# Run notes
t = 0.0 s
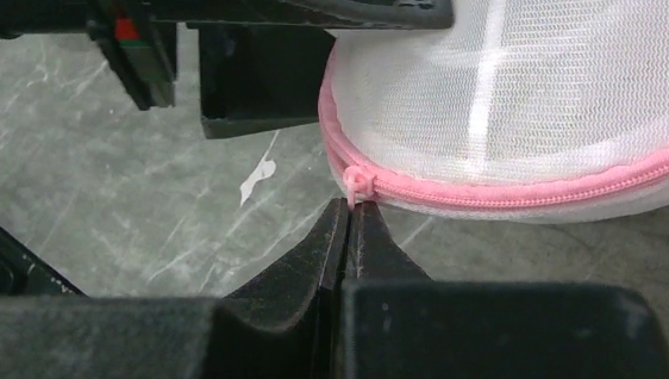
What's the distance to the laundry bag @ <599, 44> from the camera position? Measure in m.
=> 0.118 m
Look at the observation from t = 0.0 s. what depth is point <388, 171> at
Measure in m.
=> 0.140 m
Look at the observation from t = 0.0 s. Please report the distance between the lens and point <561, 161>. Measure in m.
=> 0.118 m
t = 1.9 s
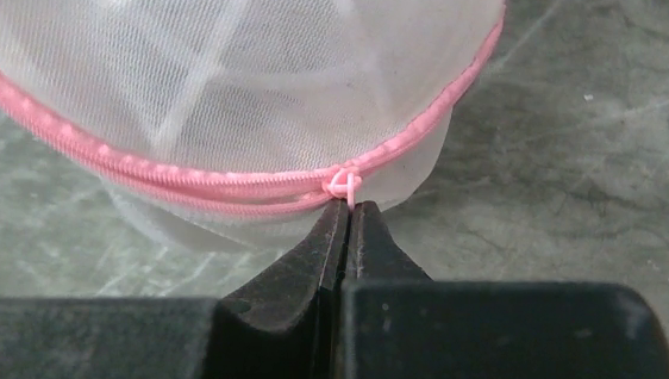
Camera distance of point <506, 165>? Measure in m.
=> 0.264 m
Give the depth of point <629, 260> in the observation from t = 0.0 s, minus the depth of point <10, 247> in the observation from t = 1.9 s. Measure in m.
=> -0.153 m
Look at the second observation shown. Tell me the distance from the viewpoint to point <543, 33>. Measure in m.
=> 0.272 m
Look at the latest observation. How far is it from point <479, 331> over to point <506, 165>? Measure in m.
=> 0.247 m
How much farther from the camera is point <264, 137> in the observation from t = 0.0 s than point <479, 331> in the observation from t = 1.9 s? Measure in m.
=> 0.304 m
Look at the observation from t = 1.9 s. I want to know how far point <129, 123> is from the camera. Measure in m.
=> 0.132 m
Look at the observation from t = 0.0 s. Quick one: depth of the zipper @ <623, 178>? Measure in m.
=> 0.112 m
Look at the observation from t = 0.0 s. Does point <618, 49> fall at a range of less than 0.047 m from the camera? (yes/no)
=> no
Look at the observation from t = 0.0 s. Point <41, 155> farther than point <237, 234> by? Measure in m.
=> 0.098 m
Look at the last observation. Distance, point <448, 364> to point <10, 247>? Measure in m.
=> 0.424 m
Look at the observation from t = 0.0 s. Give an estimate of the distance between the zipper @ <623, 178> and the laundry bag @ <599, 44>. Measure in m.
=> 0.033 m
